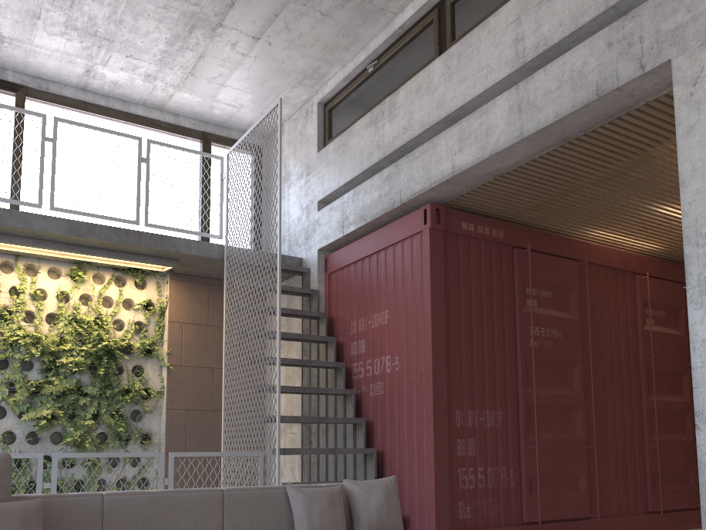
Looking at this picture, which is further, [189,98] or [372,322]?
[189,98]

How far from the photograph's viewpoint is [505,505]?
5.89 meters

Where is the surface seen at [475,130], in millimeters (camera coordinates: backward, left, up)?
(-5624, -977, 1053)

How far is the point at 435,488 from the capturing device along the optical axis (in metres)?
5.50

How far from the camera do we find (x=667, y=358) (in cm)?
757

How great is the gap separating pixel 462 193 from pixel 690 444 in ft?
13.7

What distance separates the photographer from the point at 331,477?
6.78 meters

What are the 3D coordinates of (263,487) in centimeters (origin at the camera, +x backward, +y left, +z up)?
(-365, 50, -124)

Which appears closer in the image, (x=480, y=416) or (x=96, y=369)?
(x=480, y=416)

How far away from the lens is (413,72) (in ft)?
22.0

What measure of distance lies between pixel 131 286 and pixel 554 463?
198 inches

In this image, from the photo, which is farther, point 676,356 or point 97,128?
point 676,356

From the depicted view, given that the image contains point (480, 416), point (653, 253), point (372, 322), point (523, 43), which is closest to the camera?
point (523, 43)

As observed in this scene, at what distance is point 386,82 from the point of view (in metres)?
7.11

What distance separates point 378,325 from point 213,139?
3.69m

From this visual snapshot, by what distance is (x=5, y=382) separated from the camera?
6.91 m

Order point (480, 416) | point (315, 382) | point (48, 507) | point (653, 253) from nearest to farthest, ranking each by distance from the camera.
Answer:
1. point (48, 507)
2. point (480, 416)
3. point (315, 382)
4. point (653, 253)

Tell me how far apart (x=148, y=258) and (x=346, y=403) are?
8.58ft

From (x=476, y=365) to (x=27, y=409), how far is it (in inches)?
187

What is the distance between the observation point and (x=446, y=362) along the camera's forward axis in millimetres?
5908

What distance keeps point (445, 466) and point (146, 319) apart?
3913mm

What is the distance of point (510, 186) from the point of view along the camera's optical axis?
236 inches

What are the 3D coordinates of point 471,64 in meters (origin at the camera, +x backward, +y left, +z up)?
(-5.80, -0.96, 1.60)
